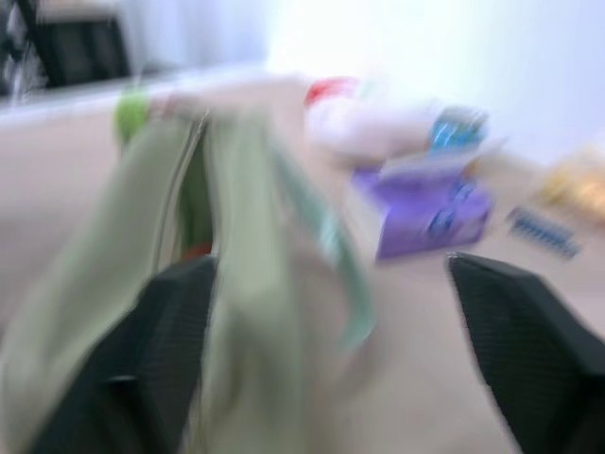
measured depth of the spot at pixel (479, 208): 354 mm.
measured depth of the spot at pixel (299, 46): 818 mm.
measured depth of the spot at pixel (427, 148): 475 mm.
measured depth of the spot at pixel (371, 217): 344 mm.
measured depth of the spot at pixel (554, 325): 65 mm.
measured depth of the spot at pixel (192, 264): 86 mm.
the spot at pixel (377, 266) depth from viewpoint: 343 mm.
